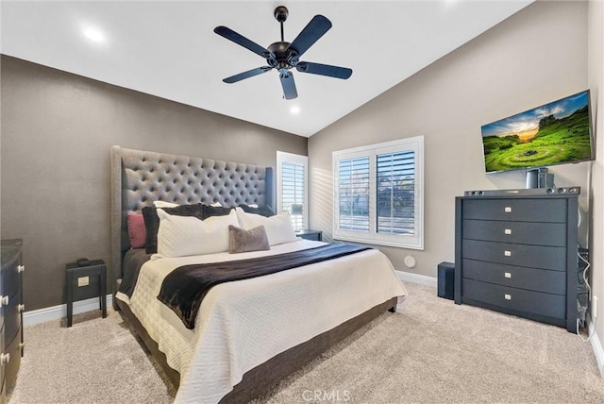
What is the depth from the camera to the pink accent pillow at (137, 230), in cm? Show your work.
Edge pixels: (135, 211), (138, 248)
Actual span parallel to the image plane ≈ 41.1 cm
Span in the image = √((138 − 135)² + (248 − 211)²) = 37 px
Focal length ≈ 270 px
Distance from the camera = focal length × actual span / span in the image = 270 × 41.1 / 37 = 299.9 cm
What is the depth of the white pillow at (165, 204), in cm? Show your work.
Edge pixels: (152, 203), (179, 204)
Actual span parallel to the image plane ≈ 30.6 cm
Span in the image = √((179 − 152)² + (204 − 203)²) = 27 px
Distance from the camera = focal length × actual span / span in the image = 270 × 30.6 / 27 = 306.0 cm
